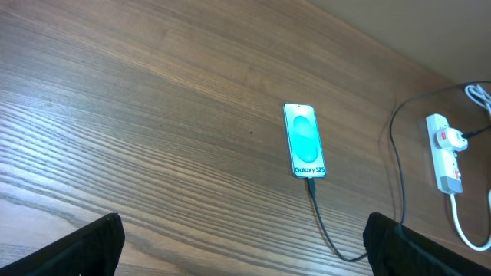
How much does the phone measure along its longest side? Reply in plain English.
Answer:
Estimated 5.7 inches.
